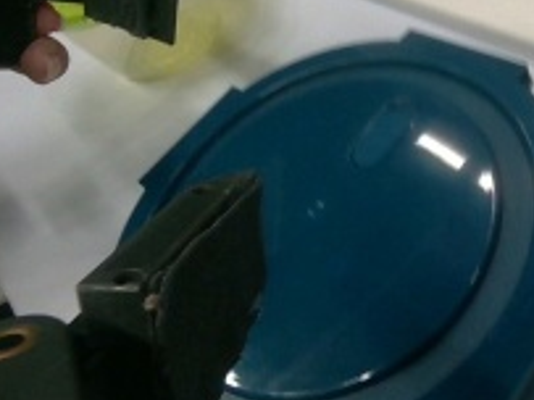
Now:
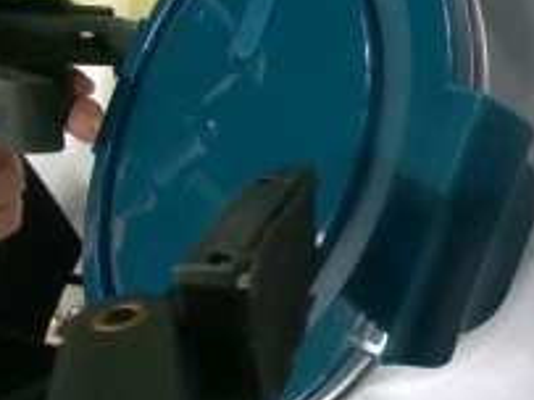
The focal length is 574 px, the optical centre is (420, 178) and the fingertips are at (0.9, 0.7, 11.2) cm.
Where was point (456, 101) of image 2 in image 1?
out of view
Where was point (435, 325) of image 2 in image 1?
out of view
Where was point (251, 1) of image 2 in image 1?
[373, 120]
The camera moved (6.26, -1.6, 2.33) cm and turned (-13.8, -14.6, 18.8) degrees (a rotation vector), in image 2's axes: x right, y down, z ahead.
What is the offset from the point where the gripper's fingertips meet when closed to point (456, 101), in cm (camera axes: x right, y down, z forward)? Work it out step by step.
Match in image 1: out of view, so can't triangulate
Estimated depth ≈ 10.2 cm
Right of the camera = (x − centre x) × depth ÷ focal length = (456 − 420) × 10.2 ÷ 574 = 0.6 cm
Down from the camera = (y − centre y) × depth ÷ focal length = (101 − 178) × 10.2 ÷ 574 = -1.4 cm
Offset = (right, down, depth) − fingertips = (0.6, -1.4, 10.2) − (0.9, 0.7, 11.2) = (-0.3, -2.1, -1.0) cm
Between the fingers? no
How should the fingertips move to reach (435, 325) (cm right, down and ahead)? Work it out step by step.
Match in image 1: out of view, so can't triangulate
Estimated depth ≈ 10.2 cm
Right of the camera = (x − centre x) × depth ÷ focal length = (435 − 420) × 10.2 ÷ 574 = 0.3 cm
Down from the camera = (y − centre y) × depth ÷ focal length = (325 − 178) × 10.2 ÷ 574 = 2.6 cm
Offset = (right, down, depth) − fingertips = (0.3, 2.6, 10.2) − (0.9, 0.7, 11.2) = (-0.6, 1.9, -1.0) cm
Between the fingers? maybe
